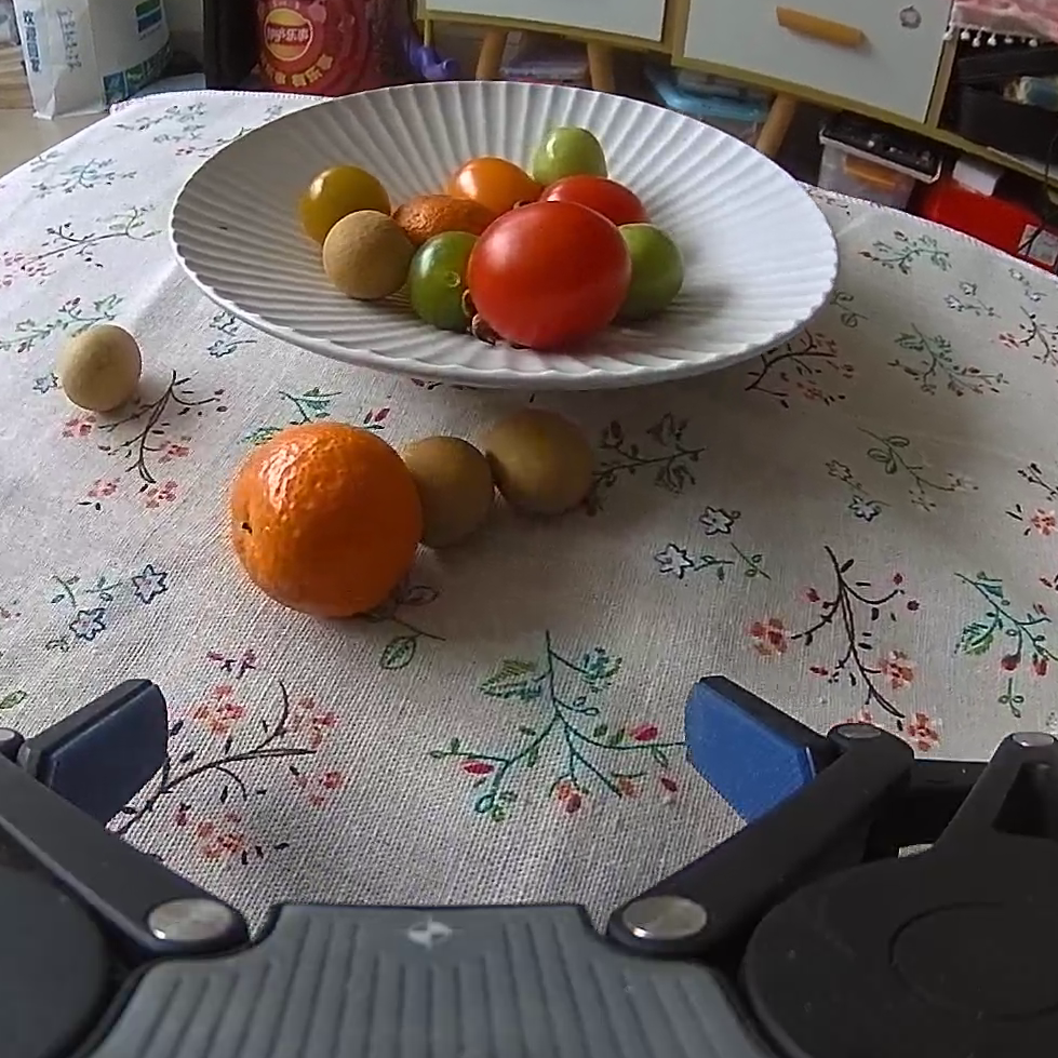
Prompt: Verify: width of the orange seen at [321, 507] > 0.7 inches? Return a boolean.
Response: true

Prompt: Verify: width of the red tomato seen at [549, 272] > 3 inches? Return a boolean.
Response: false

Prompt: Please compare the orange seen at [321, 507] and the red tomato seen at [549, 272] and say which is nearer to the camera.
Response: the orange

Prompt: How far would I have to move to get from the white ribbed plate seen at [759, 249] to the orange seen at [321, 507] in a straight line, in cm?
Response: 17 centimetres

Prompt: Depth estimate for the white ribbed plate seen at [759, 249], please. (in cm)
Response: 23 centimetres

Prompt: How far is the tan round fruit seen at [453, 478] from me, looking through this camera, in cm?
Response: 18 centimetres

